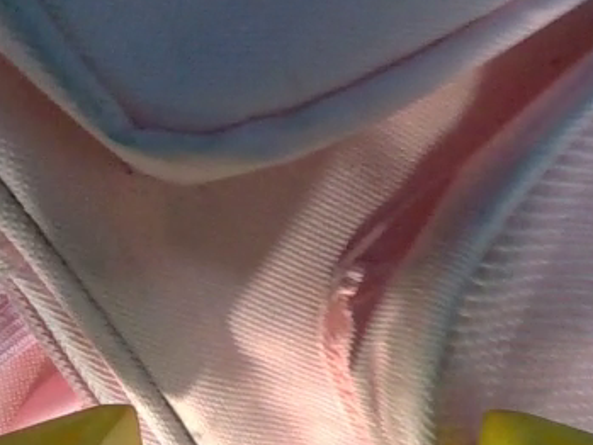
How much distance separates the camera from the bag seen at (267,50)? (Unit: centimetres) roughly 8.5 cm
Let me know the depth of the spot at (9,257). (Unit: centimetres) roughly 9.5 cm
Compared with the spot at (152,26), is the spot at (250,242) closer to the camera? no
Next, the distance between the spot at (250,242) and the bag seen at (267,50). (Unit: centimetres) roughly 3.0 cm
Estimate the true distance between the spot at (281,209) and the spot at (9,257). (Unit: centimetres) roughly 4.0 cm
